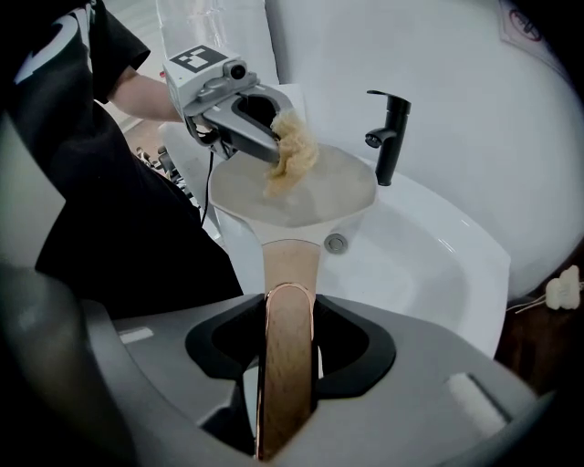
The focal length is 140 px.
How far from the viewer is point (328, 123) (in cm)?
40.2

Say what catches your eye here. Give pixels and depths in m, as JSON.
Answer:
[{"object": "scrubber", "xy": [292, 156], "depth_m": 0.105}]

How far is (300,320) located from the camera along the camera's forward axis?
0.078 meters

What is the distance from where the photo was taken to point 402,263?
0.733ft

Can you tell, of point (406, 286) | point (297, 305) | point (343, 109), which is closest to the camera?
point (297, 305)

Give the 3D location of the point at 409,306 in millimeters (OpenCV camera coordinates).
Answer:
(216, 142, 188)

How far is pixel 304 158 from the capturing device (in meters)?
0.101

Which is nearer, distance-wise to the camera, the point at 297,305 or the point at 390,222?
the point at 297,305

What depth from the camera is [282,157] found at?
0.365 ft

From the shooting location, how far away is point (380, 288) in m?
0.222

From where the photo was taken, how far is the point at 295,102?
41.9 cm

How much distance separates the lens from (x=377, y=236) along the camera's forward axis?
258mm

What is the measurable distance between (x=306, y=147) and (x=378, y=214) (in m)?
0.240

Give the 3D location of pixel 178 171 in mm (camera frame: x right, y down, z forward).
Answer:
(-400, -209, 380)

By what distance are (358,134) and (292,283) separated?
1.497ft

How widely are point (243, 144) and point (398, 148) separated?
28.6 centimetres

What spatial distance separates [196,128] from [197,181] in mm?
387

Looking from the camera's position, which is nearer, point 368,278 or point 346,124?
point 368,278
